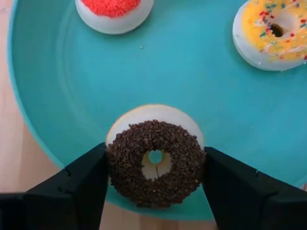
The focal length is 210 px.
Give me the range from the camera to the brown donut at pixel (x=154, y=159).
about 9.6 cm

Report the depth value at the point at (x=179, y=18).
about 13.9 cm

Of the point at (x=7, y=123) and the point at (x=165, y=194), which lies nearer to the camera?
the point at (x=165, y=194)

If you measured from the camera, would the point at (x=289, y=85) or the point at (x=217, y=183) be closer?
the point at (x=217, y=183)

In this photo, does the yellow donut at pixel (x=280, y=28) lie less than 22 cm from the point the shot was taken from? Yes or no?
yes

